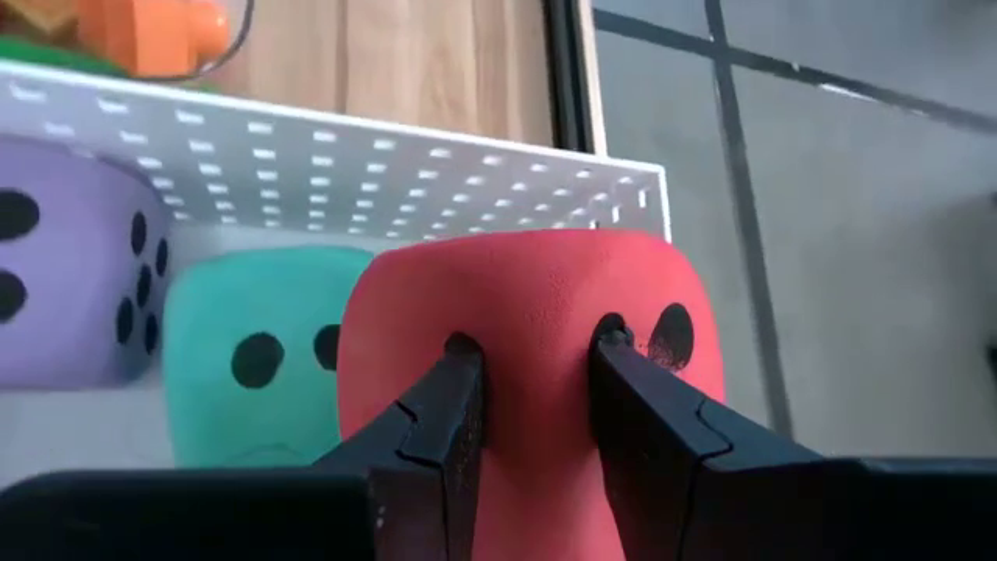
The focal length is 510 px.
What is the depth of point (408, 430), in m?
0.07
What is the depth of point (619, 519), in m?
0.09
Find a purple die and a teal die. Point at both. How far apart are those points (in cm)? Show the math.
Purple die: at (84, 220), depth ≈ 16.4 cm
Teal die: at (257, 301), depth ≈ 17.5 cm
Gap across the image ≈ 5.8 cm
Depth gap = 17.5 − 16.4 = 1.1 cm
Total distance = √(gap across the image² + depth gap²) = √(5.8² + 1.1²) = 5.9 cm
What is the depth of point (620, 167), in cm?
20.2
